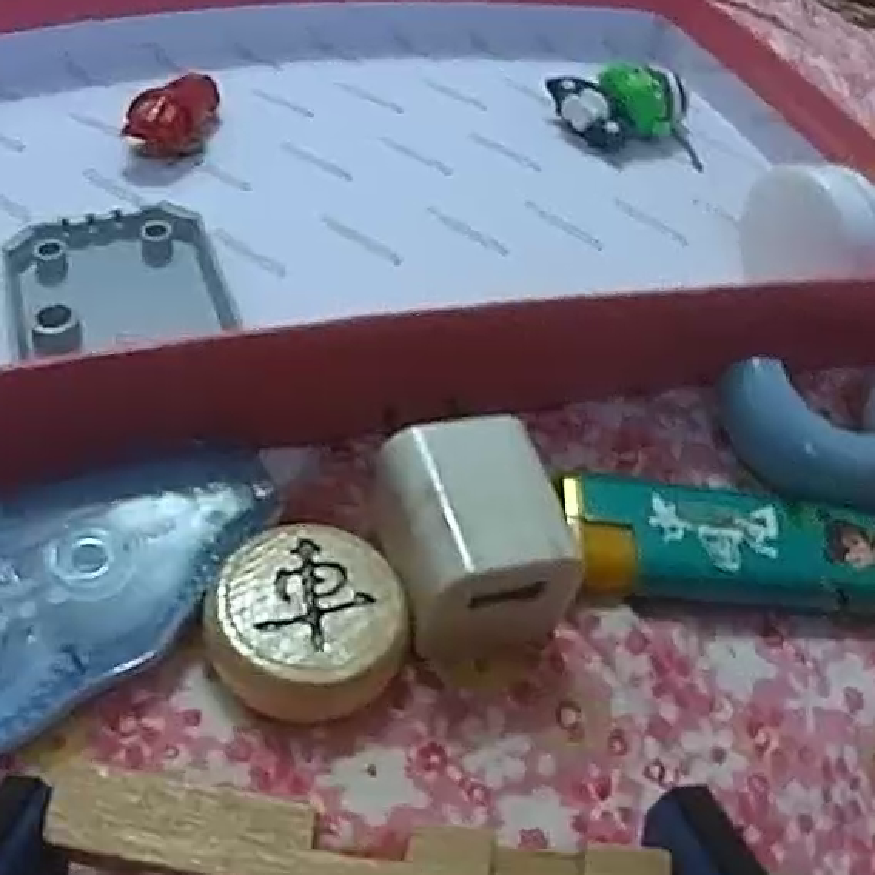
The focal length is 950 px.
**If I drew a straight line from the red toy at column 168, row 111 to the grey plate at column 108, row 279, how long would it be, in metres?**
0.06 m

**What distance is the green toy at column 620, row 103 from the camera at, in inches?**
10 in

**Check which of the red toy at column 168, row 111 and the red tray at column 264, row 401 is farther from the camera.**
the red toy

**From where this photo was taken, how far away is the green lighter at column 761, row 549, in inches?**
6 in

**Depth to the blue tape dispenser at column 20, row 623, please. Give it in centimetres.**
14 cm

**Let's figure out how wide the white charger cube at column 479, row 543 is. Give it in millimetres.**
27 mm

